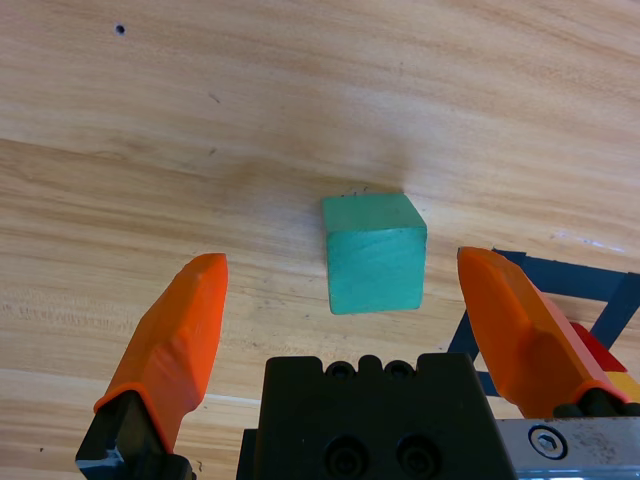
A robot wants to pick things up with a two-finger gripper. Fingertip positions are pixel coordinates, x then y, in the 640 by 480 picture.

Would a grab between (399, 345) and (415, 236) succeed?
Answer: No

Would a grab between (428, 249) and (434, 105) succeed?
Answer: No

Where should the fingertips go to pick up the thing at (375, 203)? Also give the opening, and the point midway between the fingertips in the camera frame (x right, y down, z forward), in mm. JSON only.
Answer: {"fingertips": [[301, 244], [430, 237]], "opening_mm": 62, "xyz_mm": [23, -1, 190]}

